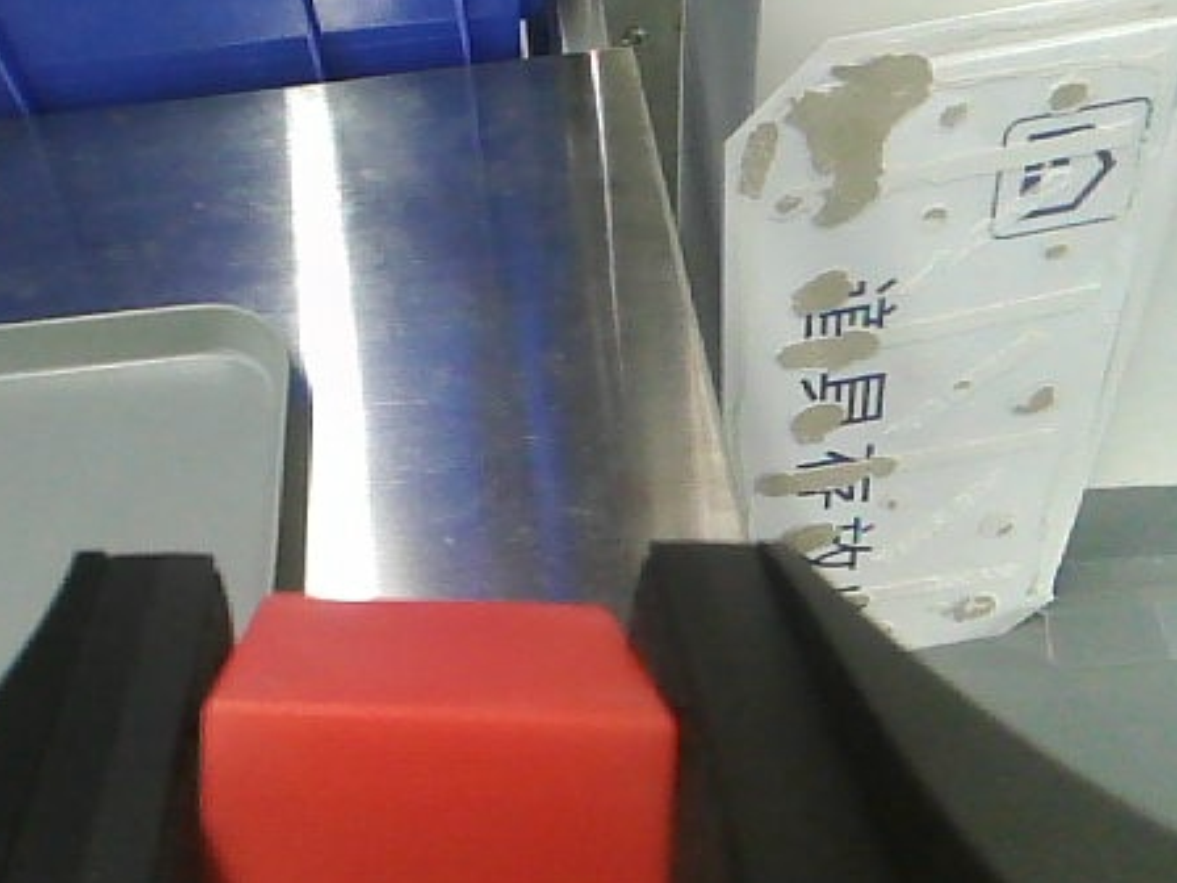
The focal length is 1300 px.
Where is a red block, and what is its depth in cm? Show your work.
Pixel: (437, 781)
Edge pixels: (203, 777), (673, 777)
Size in pixels = 673 - 203 = 470 px
True size: about 3.2 cm
Distance = focal length * true size / size in pixels = 1300 * 3.2 / 470 = 8.9 cm
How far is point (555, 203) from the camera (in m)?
0.49
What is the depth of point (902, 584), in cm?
114.0
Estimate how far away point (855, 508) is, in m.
1.07
